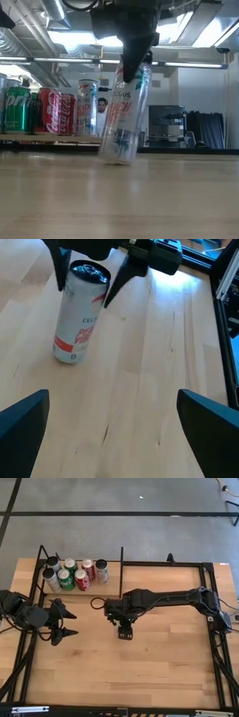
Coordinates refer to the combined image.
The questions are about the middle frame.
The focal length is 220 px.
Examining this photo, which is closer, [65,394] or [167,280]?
[65,394]

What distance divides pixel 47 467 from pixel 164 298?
0.464m

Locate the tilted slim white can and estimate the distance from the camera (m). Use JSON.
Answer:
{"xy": [78, 312], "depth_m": 0.285}

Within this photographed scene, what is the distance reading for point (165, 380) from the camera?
0.425 m

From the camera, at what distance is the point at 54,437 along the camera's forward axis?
29.9 centimetres

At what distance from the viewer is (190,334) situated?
1.710ft

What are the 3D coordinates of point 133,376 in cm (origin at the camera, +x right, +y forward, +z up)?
(2.4, 40.4, -3.3)

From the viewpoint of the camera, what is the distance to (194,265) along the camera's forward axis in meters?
0.688

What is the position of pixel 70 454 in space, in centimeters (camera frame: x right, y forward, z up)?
(-7.0, 29.5, -13.7)

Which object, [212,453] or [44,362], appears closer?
[212,453]

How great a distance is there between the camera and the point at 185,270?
67.2 centimetres

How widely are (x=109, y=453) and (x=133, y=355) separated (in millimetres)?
190

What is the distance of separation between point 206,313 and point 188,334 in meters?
0.115

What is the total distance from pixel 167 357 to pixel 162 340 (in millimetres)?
41

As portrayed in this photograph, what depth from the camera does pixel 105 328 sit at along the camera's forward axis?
0.441 m

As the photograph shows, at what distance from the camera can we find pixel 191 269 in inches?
27.13

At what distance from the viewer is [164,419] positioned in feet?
1.244

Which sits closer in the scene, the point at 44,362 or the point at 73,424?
the point at 73,424
